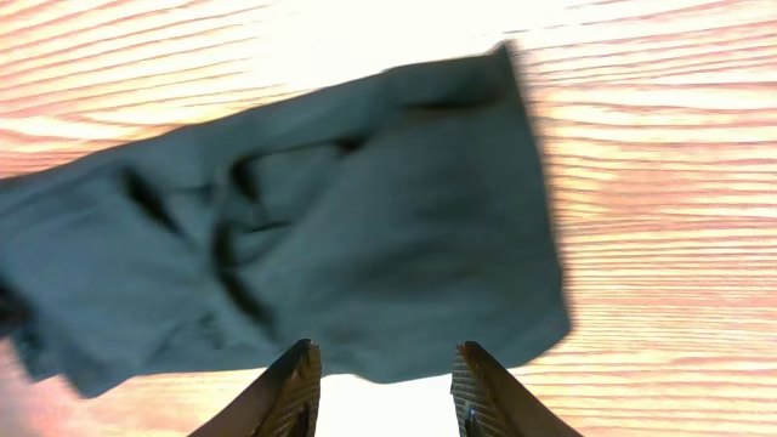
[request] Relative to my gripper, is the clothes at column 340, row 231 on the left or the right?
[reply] left
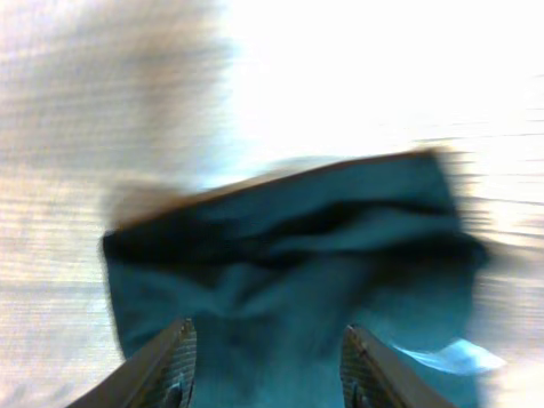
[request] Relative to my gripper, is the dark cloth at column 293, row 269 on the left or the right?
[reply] right
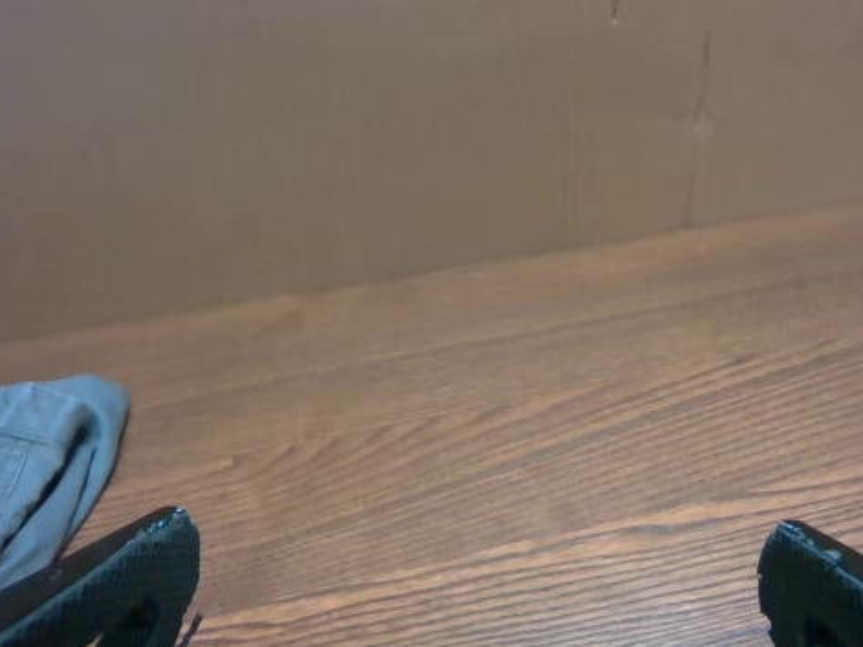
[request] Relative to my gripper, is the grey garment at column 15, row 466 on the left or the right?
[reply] left
